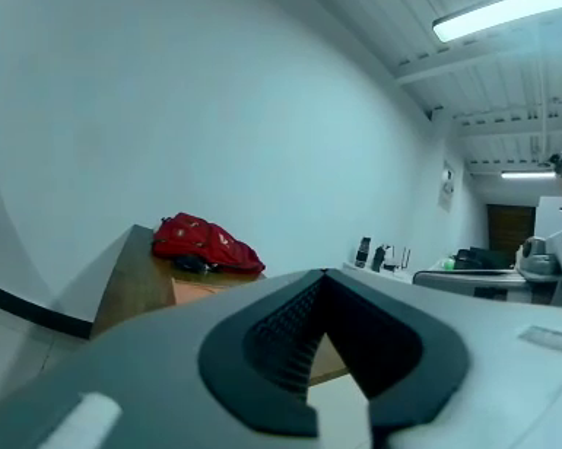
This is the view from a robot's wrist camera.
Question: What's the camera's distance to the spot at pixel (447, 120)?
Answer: 7.0 feet

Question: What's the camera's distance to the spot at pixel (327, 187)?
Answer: 5.2 feet

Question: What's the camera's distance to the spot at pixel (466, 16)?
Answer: 2.2 feet

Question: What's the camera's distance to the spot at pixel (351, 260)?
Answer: 6.1 feet

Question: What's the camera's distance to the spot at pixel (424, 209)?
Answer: 7.3 feet

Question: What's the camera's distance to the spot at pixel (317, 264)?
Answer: 5.5 feet

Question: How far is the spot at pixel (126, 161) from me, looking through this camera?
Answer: 3.1 feet

